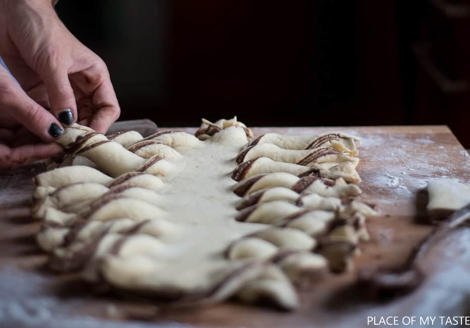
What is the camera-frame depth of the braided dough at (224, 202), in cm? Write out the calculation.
Edge pixels: (34, 193), (376, 215)
Real span across the line of sight: about 26.2 cm
Span in pixels = sqrt((376 - 34)^2 + (215 - 193)^2) = 343 px
Focal length: about 1090 px
Distance = focal length * real span / span in pixels = 1090 * 26.2 / 343 = 83.3 cm
